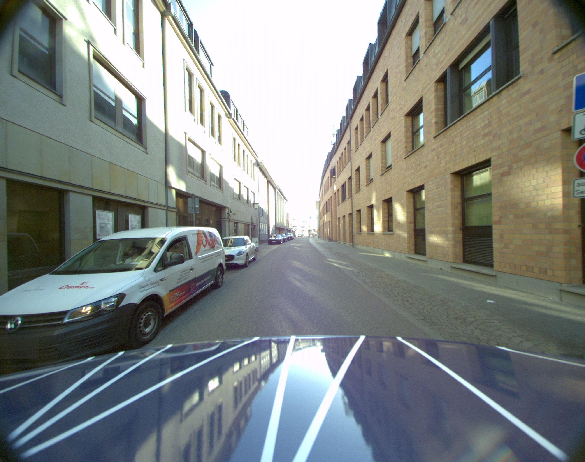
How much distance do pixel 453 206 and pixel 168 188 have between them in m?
11.8

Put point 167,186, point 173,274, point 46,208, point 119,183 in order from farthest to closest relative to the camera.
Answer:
point 167,186, point 119,183, point 46,208, point 173,274

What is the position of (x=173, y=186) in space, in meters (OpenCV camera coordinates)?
(-5.85, -2.27, 9.99)

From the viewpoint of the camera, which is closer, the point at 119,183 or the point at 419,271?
the point at 119,183

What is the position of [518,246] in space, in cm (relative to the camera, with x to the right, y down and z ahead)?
(547, 33, 500)

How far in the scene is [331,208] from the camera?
109 ft

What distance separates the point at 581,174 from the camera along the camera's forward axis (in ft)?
7.55

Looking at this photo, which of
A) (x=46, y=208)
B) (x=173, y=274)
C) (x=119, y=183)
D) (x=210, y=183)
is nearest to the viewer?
(x=173, y=274)

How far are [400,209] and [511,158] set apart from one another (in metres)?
5.63

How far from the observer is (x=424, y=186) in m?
8.64

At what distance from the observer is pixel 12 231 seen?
4.31 m

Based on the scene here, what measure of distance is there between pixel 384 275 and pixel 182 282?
6883mm

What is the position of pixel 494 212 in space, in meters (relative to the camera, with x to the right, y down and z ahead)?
(5.45, -0.57, 5.58)

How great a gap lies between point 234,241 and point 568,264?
10.4 m

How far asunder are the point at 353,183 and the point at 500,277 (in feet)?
50.9

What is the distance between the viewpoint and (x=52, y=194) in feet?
16.3

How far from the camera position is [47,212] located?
499 cm

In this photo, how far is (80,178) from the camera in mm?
5621

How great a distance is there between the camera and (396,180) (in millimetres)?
11109

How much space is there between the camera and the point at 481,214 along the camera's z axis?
6613 millimetres

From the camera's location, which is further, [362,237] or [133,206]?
[362,237]

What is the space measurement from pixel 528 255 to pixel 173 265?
764 centimetres
